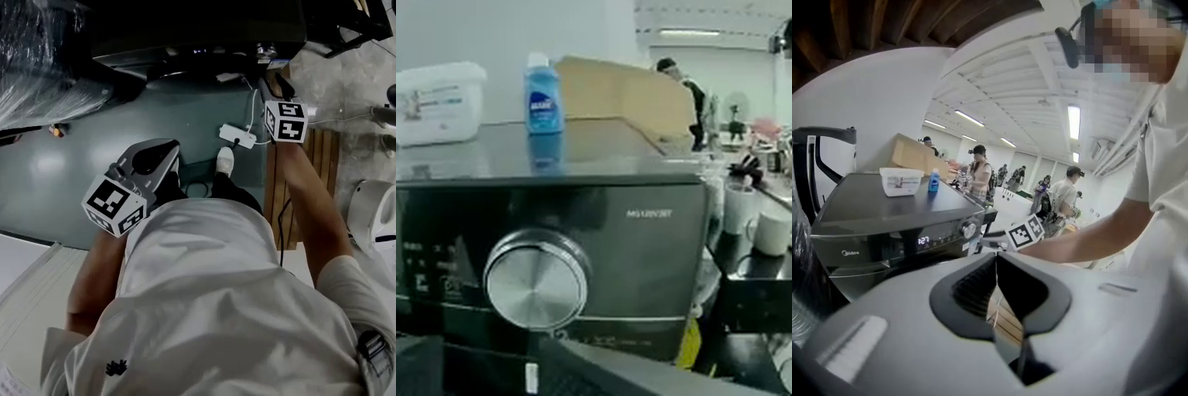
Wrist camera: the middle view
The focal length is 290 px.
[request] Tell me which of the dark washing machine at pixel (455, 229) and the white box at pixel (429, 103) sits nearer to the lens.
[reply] dark washing machine
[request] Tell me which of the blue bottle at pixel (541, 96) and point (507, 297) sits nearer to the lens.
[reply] point (507, 297)
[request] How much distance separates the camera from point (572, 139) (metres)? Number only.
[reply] 0.324
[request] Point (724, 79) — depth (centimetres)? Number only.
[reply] 606.5
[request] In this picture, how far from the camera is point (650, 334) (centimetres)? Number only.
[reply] 19.4
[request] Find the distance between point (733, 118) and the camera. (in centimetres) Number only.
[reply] 642.6
